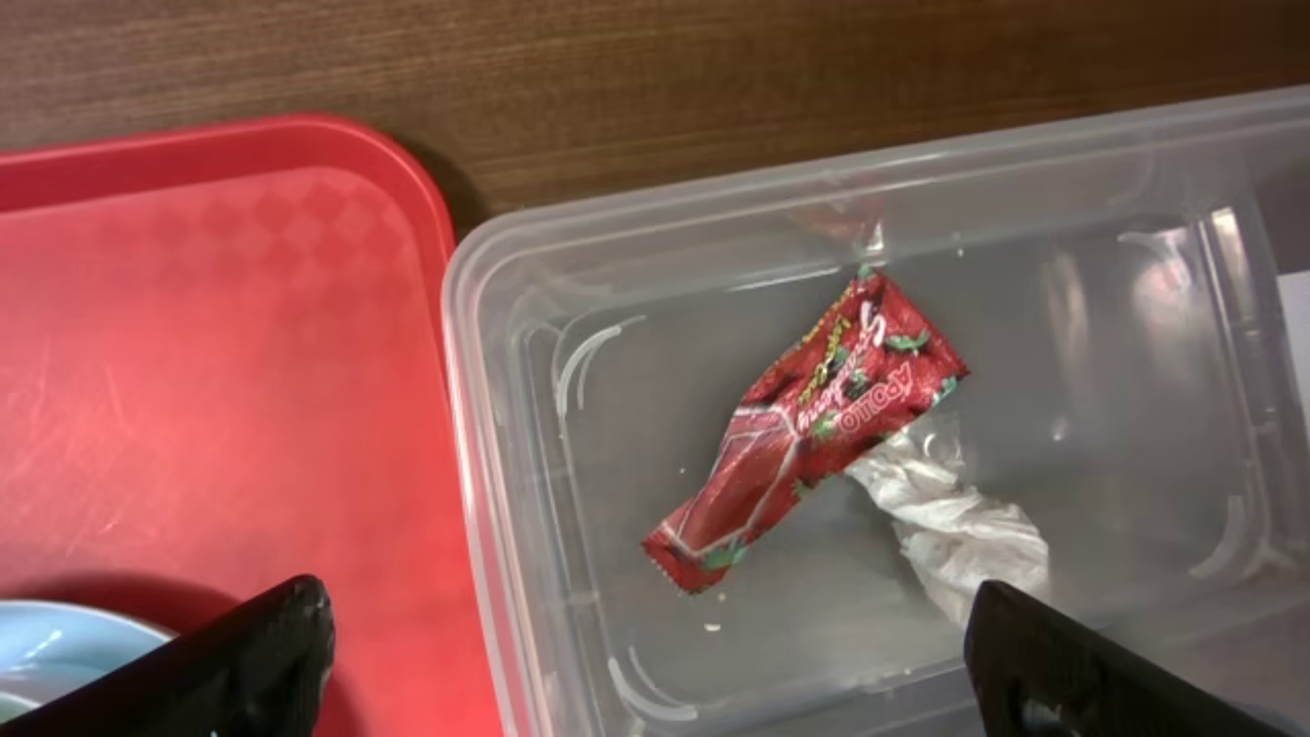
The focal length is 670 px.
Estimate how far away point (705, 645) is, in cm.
24.7
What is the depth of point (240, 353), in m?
0.231
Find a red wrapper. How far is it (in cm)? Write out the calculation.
Location: (805, 435)
Edges: (664, 572), (920, 316)
Size in pixels = √((920 − 664)² + (572 − 316)²) = 362 px
True size ≈ 13.5 cm
Depth = focal length × true size / size in pixels = 670 × 13.5 / 362 = 25.0 cm
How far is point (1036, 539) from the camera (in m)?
0.235
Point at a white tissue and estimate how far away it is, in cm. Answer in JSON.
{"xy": [952, 521], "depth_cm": 23.6}
